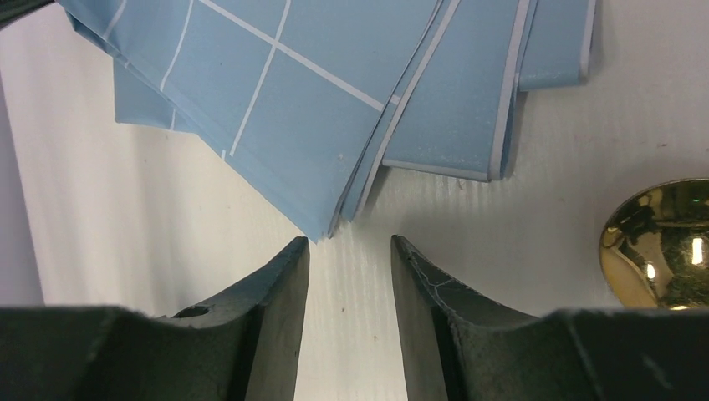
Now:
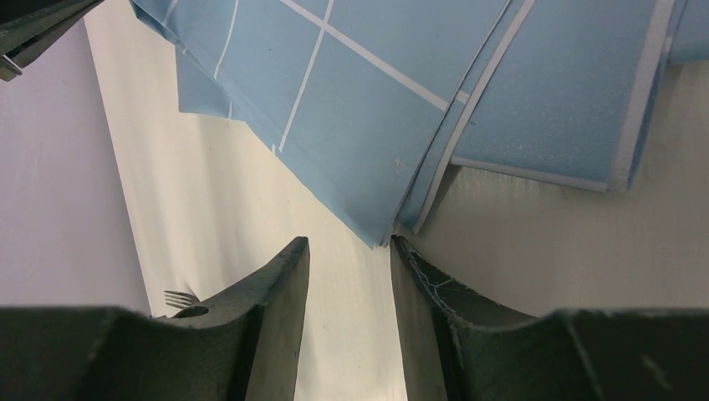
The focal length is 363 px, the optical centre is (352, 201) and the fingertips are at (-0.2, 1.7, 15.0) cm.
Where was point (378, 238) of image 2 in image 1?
[324, 232]
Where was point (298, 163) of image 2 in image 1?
[249, 166]
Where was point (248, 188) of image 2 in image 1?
[187, 198]
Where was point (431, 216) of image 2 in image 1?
[365, 210]
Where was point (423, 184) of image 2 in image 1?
[361, 177]
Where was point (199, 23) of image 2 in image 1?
[144, 38]
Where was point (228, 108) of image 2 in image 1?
[171, 119]
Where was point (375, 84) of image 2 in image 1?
[323, 92]
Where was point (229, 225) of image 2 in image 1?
[163, 239]
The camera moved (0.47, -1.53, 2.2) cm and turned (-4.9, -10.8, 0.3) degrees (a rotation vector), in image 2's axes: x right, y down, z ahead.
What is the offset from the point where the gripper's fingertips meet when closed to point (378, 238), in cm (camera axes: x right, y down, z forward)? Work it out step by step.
Same point in image 1: (324, 232)
Lens distortion: small
Corrected for the turn = (324, 232) rotated by (4.9, 10.8, -0.3) degrees = (393, 201)
Disparity in y = 201 − 238 = -37 px
Pixels from centre = 201 − 201 = 0 px
Depth = (focal length × move down − pixels from centre × move ahead) / disparity = (363 × (-1.53) − 0 × 2.2) / (-37) = (-555.39 − 0) / (-37) = -555.39 / (-37) = 15.0 cm
Right of the camera = (x − centre x) × depth / focal length = (378 − 352) × 15.0 / 363 = 1.1 cm
Down from the camera = (y − centre y) × depth / focal length = (238 − 201) × 15.0 / 363 = 1.5 cm
From the fingertips = (right, down, depth) − fingertips = (1.1, 1.5, 15.0) − (-0.2, 1.7, 15.0) = (1.3, -0.2, 0.0) cm
Between the fingers? yes
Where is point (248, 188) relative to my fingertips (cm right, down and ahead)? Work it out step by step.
Same point in image 1: (187, 198)
Lens distortion: small
Corrected for the turn = (187, 198) rotated by (4.9, 10.8, -0.3) degrees = (263, 169)
Disparity in y = 169 − 188 = -19 px
Pixels from centre = 169 − 201 = -32 px
Depth = (focal length × move down − pixels from centre × move ahead) / disparity = (363 × (-1.53) − (-32) × 2.2) / (-19) = (-555.39 − (-70.4)) / (-19) = -484.99 / (-19) = 25.5 cm
Right of the camera = (x − centre x) × depth / focal length = (248 − 352) × 25.5 / 363 = -7.3 cm
Down from the camera = (y − centre y) × depth / focal length = (188 − 201) × 25.5 / 363 = -0.9 cm
From the fingertips = (right, down, depth) − fingertips = (-7.3, -0.9, 25.5) − (-0.2, 1.7, 15.0) = (-7.1, -2.6, 10.5) cm
Between the fingers? no
